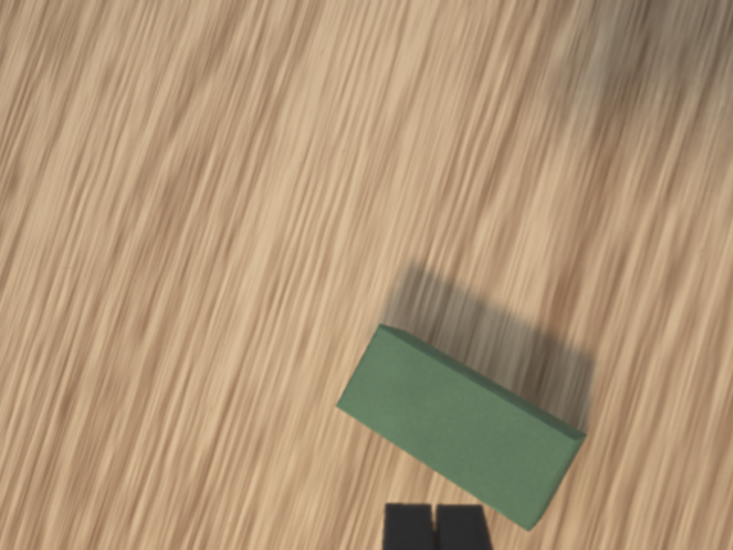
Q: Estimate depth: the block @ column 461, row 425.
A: 23.7 cm, roughly.
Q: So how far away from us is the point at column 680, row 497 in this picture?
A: 23.8 cm from the camera.
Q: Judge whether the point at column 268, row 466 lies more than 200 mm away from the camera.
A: Yes.
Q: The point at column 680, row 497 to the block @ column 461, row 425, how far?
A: About 7.4 cm apart.
